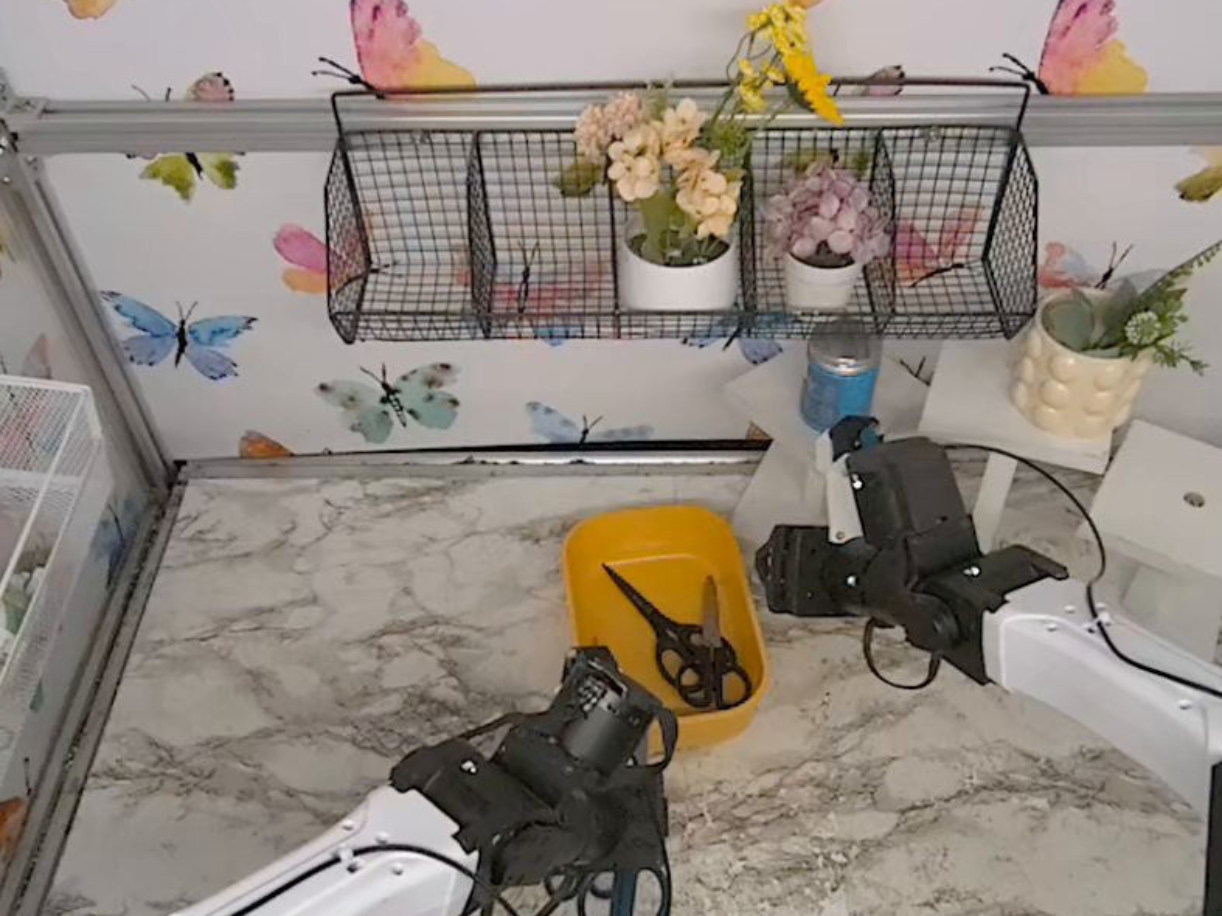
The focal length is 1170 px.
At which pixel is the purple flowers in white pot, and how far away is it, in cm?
(823, 224), 90.0 cm
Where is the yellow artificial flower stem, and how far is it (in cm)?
(780, 52), 83.3 cm
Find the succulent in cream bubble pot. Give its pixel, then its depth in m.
(1086, 356), 0.878 m
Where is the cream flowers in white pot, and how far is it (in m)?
(674, 176), 0.823 m
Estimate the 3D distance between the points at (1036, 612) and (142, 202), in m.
0.839
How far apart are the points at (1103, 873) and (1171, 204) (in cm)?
59.3
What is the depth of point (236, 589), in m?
1.148
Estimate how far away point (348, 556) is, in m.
1.168
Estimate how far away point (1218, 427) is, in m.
1.230
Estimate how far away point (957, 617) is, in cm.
69.5
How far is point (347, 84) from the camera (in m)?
0.954
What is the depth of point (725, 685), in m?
1.047
